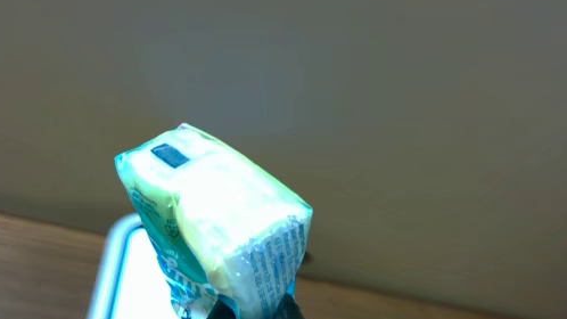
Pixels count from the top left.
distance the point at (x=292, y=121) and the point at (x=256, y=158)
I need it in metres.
About 0.045 m.
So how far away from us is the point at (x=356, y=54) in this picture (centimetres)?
26.1 cm or so.
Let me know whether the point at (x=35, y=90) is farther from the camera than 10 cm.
Yes
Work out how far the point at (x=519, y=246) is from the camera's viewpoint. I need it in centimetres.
I'd say 40.1 cm.
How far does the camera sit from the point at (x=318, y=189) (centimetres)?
It's roughly 33.3 cm from the lens.
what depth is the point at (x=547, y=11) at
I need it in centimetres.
I'd say 25.4 cm.
